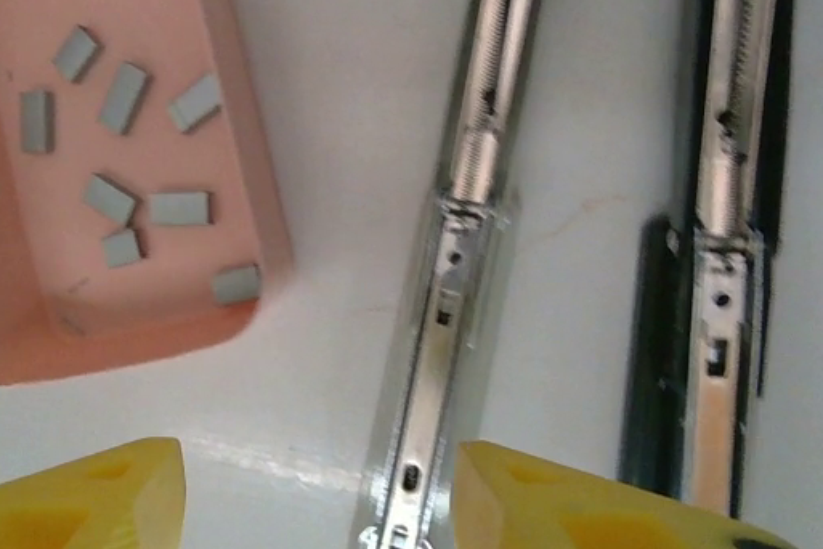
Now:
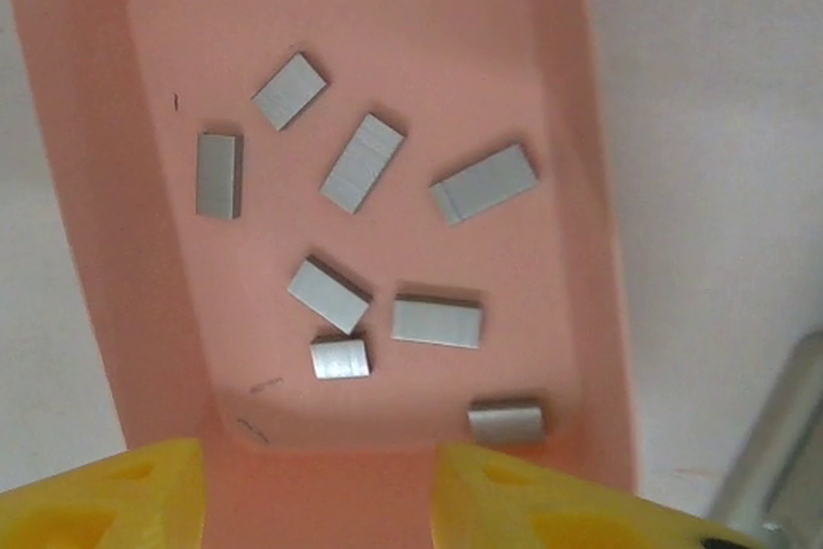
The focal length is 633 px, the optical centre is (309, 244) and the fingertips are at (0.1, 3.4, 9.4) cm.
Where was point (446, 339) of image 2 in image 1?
[188, 220]
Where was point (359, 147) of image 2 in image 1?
[119, 85]
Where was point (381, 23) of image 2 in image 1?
[128, 1]
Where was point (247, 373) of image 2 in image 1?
[64, 275]
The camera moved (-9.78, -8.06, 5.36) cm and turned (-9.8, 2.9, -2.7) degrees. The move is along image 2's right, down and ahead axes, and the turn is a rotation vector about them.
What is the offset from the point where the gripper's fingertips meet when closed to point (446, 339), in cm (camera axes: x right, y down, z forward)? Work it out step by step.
In image 1: (188, 220)
Lens distortion: small
With the camera's turn undone = (188, 220) rotated by (9.8, -2.9, 2.7) degrees = (155, 102)
Disparity in x = 155 - 446 = -291 px
Pixels from centre = 155 - 309 = -154 px
Depth = (focal length * move right - pixels from centre * move ahead) / disparity = (633 * (-9.78) - (-154) * 5.36) / (-291) = (-6190.74 - (-825.44)) / (-291) = -5365.3 / (-291) = 18.4 cm
Right of the camera = (x - centre x) * depth / focal length = (446 - 309) * 18.4 / 633 = 4.0 cm
Down from the camera = (y - centre y) * depth / focal length = (339 - 244) * 18.4 / 633 = 2.8 cm
Offset = (right, down, depth) - fingertips = (4.0, 2.8, 18.4) - (0.1, 3.4, 9.4) = (3.9, -0.6, 9.0) cm
Would closing now pinch that exact spot? no
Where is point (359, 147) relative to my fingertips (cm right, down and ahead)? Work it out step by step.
In image 1: (119, 85)
Lens distortion: small
With the camera's turn undone = (119, 85) rotated by (9.8, -2.9, 2.7) degrees = (81, -51)
Disparity in x = 81 - 359 = -278 px
Pixels from centre = 81 - 309 = -228 px
Depth = (focal length * move right - pixels from centre * move ahead) / disparity = (633 * (-9.78) - (-228) * 5.36) / (-278) = (-6190.74 - (-1222.08)) / (-278) = -4968.66 / (-278) = 17.9 cm
Right of the camera = (x - centre x) * depth / focal length = (359 - 309) * 17.9 / 633 = 1.4 cm
Down from the camera = (y - centre y) * depth / focal length = (147 - 244) * 17.9 / 633 = -2.7 cm
Offset = (right, down, depth) - fingertips = (1.4, -2.7, 17.9) - (0.1, 3.4, 9.4) = (1.3, -6.1, 8.5) cm
Would closing now pinch that exact spot? no
